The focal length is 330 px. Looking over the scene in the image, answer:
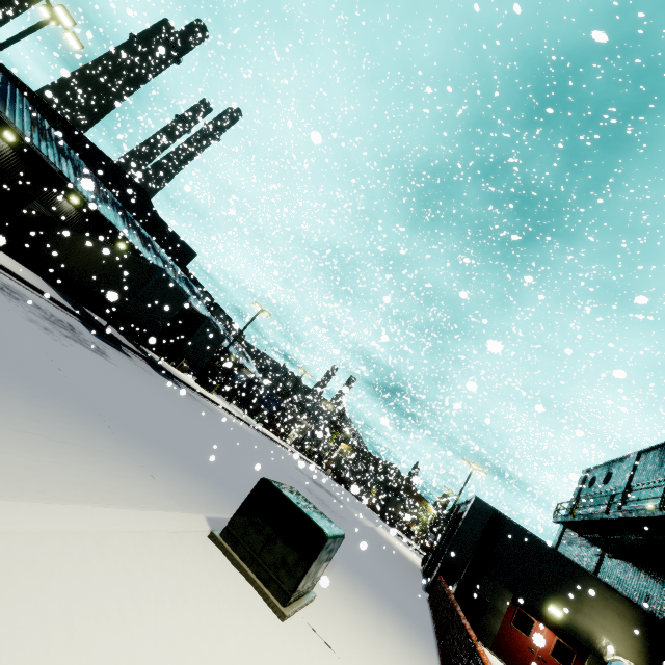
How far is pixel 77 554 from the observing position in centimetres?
277

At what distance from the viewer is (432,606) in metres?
12.2

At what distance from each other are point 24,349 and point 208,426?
943cm

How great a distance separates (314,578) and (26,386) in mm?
5790

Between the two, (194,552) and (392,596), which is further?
(392,596)

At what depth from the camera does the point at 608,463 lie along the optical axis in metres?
26.5

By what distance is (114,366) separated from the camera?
12.9m

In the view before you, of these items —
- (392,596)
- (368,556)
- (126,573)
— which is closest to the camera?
(126,573)

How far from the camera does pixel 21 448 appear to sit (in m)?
4.05

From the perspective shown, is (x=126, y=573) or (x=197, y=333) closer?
(x=126, y=573)

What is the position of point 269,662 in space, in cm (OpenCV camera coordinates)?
(-61, 322, 325)

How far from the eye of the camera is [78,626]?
2.22 metres

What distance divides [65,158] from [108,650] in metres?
29.1

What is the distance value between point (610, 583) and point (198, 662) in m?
25.7

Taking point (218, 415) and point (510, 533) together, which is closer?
point (510, 533)

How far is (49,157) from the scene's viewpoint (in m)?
19.5

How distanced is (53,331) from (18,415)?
7.78 meters

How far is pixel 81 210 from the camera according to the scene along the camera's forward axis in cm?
2666

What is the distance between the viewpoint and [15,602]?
2072 millimetres

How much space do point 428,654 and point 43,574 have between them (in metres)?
8.14

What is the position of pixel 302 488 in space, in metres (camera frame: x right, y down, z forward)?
(-1.76, 9.31, 19.80)

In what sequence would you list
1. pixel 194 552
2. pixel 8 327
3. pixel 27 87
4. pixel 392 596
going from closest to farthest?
1. pixel 194 552
2. pixel 8 327
3. pixel 392 596
4. pixel 27 87

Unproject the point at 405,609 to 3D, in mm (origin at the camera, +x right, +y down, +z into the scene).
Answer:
(2062, 7795, 9359)
